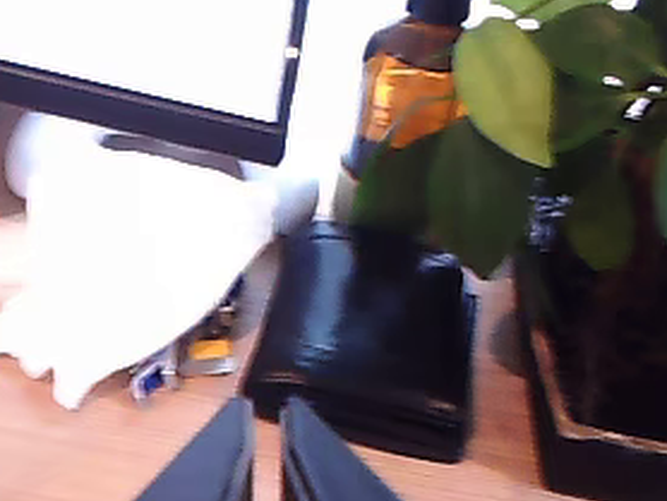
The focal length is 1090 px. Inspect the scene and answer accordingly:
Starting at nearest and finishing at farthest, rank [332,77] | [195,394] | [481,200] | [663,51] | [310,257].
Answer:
[663,51]
[481,200]
[195,394]
[310,257]
[332,77]

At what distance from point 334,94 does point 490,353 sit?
0.16 m

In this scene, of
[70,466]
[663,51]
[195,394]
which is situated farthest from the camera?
[195,394]

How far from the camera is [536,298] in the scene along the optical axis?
480 millimetres

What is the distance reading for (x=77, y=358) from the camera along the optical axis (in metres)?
0.45

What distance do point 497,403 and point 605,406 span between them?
5.3 centimetres

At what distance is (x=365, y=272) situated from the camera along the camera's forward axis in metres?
0.50

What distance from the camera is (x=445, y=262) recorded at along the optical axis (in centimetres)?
51.7

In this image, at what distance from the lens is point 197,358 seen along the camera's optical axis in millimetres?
479

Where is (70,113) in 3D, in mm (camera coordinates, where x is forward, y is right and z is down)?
(417, -102, -53)

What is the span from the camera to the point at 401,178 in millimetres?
498

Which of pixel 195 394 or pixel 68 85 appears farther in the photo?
pixel 195 394

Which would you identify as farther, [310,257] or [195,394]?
[310,257]

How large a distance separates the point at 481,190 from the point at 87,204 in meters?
0.18

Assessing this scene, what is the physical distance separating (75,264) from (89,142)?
2.52 inches

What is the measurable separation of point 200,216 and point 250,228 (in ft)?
0.08

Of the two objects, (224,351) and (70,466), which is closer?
(70,466)

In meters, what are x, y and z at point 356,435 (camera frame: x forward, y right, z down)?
(0.457, 0.009, 0.076)

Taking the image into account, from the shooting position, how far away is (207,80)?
39.7cm

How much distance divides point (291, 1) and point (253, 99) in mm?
42

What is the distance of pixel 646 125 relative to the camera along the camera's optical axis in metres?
0.36

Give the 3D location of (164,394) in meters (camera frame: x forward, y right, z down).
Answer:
(0.464, -0.072, 0.062)

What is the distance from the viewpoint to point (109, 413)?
0.45m
